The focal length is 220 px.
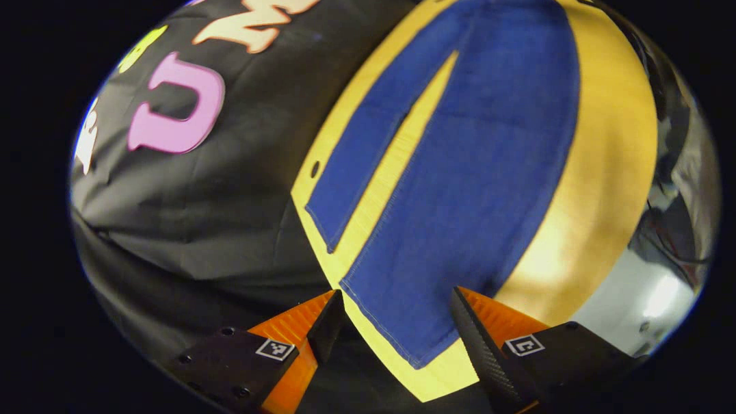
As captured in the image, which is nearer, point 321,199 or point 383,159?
point 383,159

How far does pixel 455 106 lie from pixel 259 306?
76.5 cm

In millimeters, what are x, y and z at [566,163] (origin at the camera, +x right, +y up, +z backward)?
(177, 45, -133)

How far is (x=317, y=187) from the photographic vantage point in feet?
1.740

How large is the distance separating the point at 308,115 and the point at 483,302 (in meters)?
0.707

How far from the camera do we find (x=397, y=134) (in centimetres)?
34.3

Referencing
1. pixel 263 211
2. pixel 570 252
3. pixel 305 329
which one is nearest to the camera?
pixel 305 329

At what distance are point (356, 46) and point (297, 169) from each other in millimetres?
503

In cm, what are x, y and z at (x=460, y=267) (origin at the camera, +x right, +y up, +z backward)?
(9.3, -7.1, -20.1)

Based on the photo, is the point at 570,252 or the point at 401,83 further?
the point at 401,83

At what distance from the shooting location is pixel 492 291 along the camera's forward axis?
16.8 cm

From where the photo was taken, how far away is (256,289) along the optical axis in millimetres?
634

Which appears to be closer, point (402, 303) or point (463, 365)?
point (463, 365)

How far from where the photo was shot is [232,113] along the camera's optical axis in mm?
508

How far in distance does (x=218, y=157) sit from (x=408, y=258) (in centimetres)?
62.4

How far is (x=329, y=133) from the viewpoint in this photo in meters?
0.605

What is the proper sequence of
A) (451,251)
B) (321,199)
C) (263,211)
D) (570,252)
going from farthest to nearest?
(263,211) → (321,199) → (451,251) → (570,252)

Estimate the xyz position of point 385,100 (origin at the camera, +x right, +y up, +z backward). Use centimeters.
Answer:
(3.0, 24.7, -39.8)

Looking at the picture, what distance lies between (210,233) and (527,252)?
2.650 ft

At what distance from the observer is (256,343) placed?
6.7cm

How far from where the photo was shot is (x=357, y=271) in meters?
0.332

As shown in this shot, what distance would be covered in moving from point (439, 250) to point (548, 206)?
12.7 cm

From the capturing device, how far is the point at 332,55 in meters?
0.506
